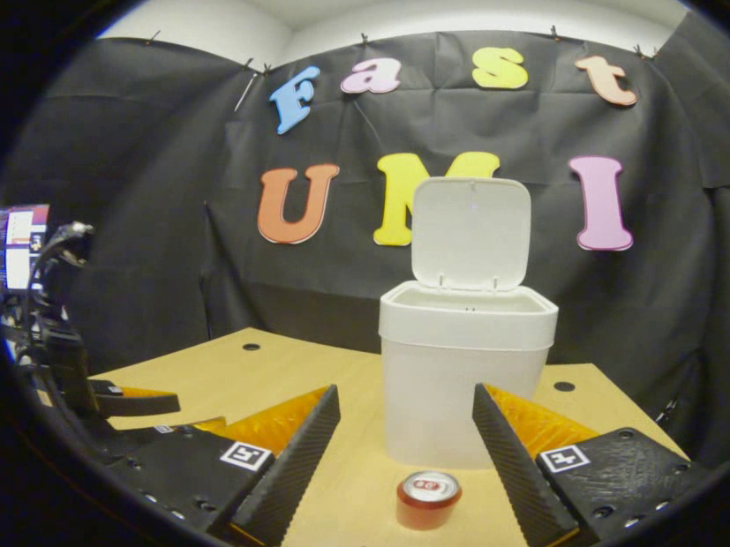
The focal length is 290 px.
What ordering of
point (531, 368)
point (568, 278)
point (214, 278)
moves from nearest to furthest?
point (531, 368) → point (568, 278) → point (214, 278)

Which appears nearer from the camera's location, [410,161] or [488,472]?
[488,472]

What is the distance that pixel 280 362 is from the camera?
72.6 centimetres

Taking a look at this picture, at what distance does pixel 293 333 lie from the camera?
937 millimetres

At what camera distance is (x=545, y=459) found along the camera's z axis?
0.056 meters

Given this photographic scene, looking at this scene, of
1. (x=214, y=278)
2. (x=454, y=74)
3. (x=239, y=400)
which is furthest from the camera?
(x=214, y=278)

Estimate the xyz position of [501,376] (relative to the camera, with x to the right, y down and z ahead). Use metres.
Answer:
(0.141, 0.127, 0.257)

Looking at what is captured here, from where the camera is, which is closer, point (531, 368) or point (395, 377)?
point (531, 368)

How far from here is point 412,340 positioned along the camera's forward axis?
0.286 metres

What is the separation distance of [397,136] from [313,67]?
618 millimetres

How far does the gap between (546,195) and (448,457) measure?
0.715 metres

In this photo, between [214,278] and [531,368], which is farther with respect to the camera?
[214,278]

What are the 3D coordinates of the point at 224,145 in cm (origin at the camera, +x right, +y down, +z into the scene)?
(-64.3, -61.5, 99.8)

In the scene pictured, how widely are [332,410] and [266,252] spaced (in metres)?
0.886

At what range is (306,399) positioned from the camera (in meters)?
0.131

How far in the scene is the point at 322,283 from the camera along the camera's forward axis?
0.869 metres

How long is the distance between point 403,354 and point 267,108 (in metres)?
1.197

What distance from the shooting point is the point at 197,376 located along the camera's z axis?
58.1cm

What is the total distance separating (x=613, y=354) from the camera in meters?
0.538

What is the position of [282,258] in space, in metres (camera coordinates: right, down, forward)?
(-0.282, -0.054, 0.921)

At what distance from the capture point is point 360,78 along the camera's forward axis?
32.03 inches

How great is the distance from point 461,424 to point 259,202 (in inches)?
38.47

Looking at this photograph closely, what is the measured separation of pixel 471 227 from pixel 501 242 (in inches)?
2.22
